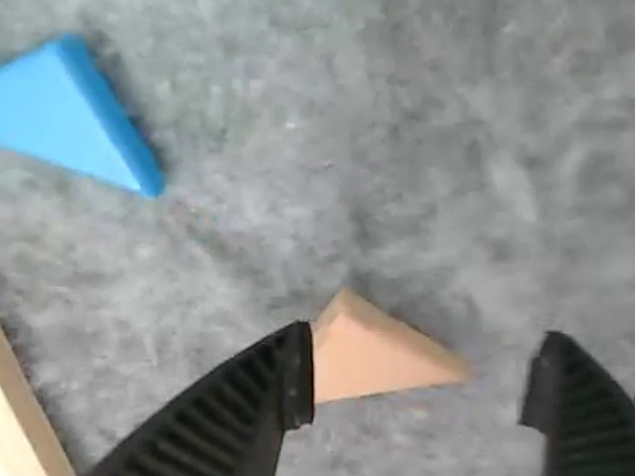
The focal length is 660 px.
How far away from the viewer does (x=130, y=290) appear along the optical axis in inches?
6.09

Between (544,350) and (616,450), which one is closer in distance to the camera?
(616,450)

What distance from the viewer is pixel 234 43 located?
0.13 m

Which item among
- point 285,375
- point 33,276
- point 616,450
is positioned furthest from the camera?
point 33,276

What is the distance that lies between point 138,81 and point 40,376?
0.08m

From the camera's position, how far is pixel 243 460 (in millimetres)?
94

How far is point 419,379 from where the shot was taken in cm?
14.7

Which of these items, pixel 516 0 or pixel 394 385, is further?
pixel 394 385

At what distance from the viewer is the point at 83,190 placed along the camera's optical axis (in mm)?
147

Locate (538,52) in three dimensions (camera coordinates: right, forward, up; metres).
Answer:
(0.043, 0.127, 0.036)

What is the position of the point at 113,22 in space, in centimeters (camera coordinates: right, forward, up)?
(-3.9, 13.3, 4.2)

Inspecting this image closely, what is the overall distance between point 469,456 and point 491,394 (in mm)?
19

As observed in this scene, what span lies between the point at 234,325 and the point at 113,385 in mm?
35

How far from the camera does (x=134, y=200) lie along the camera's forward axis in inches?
5.78

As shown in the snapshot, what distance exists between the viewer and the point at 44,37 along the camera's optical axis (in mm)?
135

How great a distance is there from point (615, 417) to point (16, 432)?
0.436 ft

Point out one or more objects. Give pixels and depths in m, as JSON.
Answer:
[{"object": "tan triangle", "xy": [374, 357], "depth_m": 0.143}, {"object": "carpet", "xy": [587, 107], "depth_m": 0.130}]

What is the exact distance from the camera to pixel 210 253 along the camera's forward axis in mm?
149
